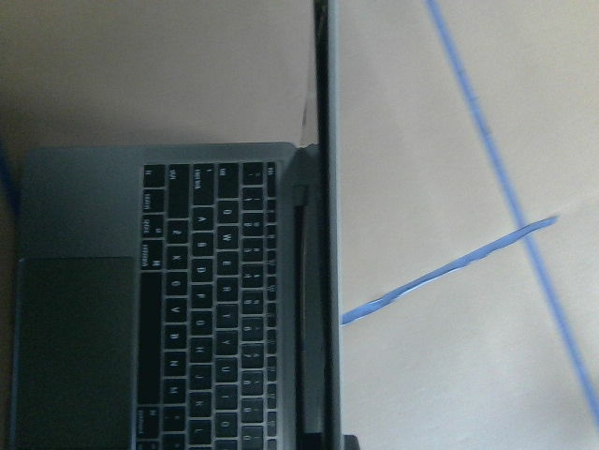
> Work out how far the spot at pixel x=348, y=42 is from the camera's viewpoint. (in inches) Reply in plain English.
The camera sees the spot at pixel x=348, y=42 at a depth of 16in.
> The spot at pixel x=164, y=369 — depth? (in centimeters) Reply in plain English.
The distance between the lens and the spot at pixel x=164, y=369 is 28cm.
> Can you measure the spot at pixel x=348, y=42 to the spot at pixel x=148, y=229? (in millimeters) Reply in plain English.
In the real scene, the spot at pixel x=348, y=42 and the spot at pixel x=148, y=229 are separated by 249mm, point to point.
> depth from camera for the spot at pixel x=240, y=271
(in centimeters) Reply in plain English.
The spot at pixel x=240, y=271 is at a depth of 29cm.
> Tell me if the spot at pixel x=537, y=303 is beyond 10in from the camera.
Yes.
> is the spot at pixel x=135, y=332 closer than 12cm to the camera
No.
